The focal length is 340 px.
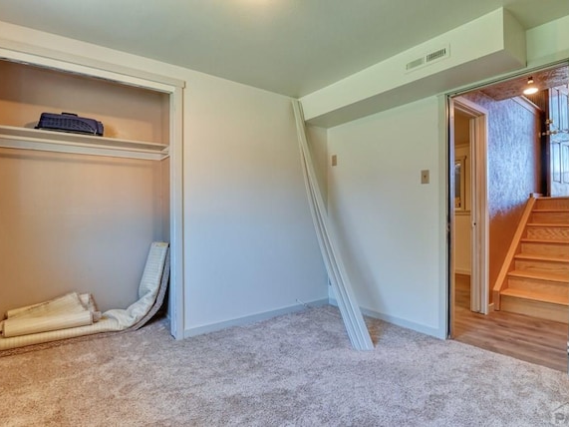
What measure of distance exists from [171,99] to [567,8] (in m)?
2.89

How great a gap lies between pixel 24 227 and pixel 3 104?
3.57 feet

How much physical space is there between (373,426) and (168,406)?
3.63 ft

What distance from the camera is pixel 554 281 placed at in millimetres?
3858

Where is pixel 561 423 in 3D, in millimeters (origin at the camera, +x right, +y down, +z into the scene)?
(1410, 1070, 1806)

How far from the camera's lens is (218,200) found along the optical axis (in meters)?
3.23

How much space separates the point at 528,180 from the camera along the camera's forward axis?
5055mm

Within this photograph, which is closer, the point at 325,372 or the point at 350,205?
the point at 325,372

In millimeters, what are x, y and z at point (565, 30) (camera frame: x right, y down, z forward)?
(1833, -1194, 2316)

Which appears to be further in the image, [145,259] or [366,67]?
[145,259]

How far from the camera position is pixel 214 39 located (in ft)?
8.24

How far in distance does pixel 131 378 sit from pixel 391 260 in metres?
2.50

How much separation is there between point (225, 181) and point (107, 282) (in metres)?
1.59

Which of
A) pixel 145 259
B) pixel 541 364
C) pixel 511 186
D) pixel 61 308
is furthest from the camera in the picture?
pixel 511 186

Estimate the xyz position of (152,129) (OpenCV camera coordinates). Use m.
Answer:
(-1.44, -0.92, 3.70)

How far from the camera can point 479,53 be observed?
91.1 inches

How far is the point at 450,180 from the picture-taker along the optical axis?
3012 mm

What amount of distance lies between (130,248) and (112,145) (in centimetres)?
107

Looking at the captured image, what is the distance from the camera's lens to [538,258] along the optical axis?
13.9 feet

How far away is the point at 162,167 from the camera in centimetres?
365

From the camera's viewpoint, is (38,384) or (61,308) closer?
(38,384)

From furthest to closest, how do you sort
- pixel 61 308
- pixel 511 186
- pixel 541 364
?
pixel 511 186
pixel 61 308
pixel 541 364

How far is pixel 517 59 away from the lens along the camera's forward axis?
2378mm
